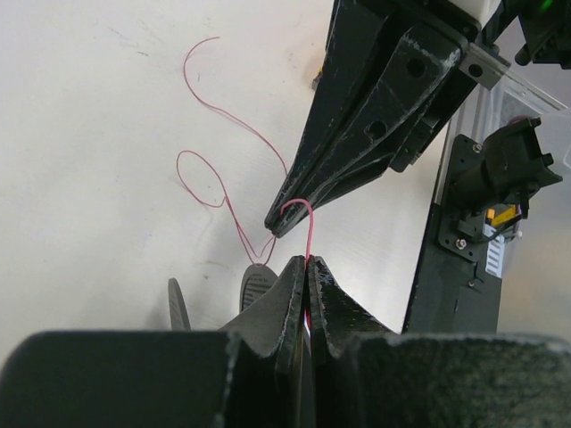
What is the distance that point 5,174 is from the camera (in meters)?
0.388

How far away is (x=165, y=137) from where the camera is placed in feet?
1.468

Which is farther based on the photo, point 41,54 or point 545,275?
point 545,275

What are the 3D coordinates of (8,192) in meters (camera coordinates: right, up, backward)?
(-0.263, 0.021, -0.384)

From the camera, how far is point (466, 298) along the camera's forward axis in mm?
493

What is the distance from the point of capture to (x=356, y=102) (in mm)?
177

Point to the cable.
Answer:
(264, 139)

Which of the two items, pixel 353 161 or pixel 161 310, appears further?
pixel 161 310

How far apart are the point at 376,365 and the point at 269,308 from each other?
62 millimetres

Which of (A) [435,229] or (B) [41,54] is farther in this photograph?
(A) [435,229]

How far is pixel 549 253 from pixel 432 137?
0.512m

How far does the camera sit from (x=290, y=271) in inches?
4.79

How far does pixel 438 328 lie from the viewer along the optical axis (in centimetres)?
46.7

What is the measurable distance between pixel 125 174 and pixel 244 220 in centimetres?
13.3

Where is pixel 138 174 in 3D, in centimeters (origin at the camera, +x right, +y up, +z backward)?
(-15.6, 4.2, -42.4)

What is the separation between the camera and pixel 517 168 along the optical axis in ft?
1.428

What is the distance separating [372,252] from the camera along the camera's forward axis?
47.5 centimetres

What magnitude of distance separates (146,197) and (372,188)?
0.277 metres
